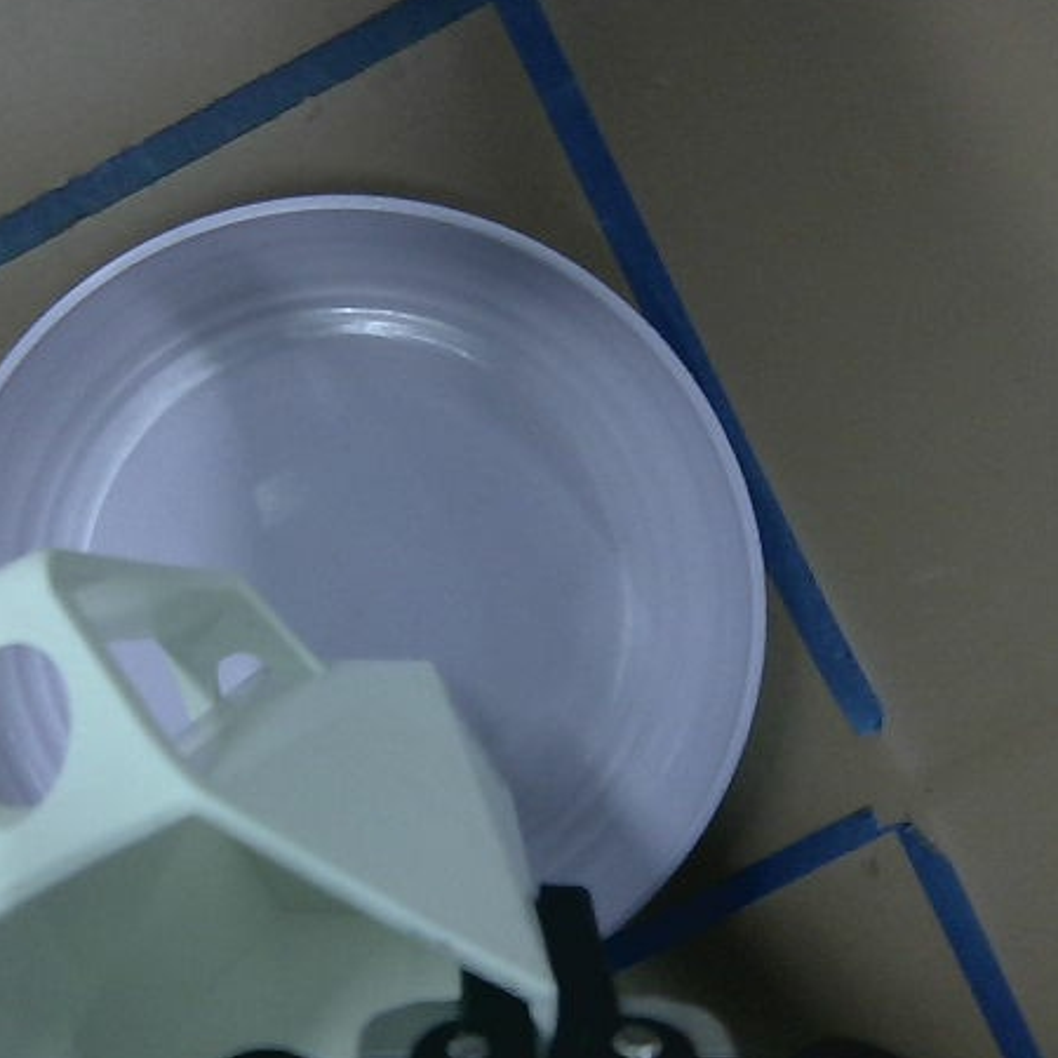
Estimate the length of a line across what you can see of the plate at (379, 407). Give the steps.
Actual size ≈ 18.9 cm
Edges: (24, 338), (761, 670)
Size in pixels = √((761 - 24)² + (670 - 338)²) = 808 px
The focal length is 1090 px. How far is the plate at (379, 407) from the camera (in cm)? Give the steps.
Depth = focal length · actual size / size in pixels = 1090 · 18.9 / 808 = 25.5 cm
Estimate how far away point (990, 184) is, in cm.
27.4
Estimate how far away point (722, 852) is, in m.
0.297
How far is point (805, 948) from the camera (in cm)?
30.2
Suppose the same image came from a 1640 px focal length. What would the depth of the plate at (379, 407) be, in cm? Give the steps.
Depth = focal length · actual size / size in pixels = 1640 · 18.9 / 808 = 38.4 cm
